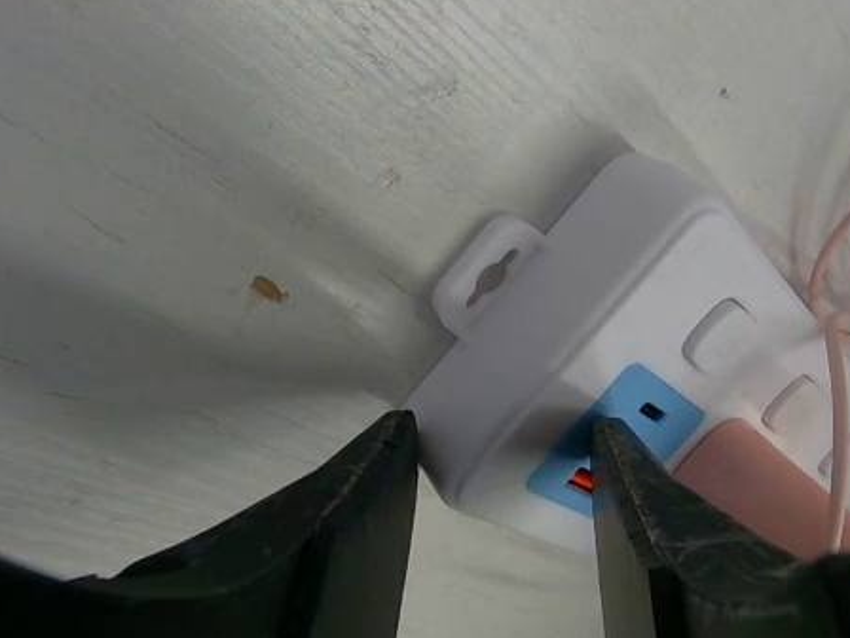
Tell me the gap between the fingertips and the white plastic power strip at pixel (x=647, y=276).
about 4.3 centimeters

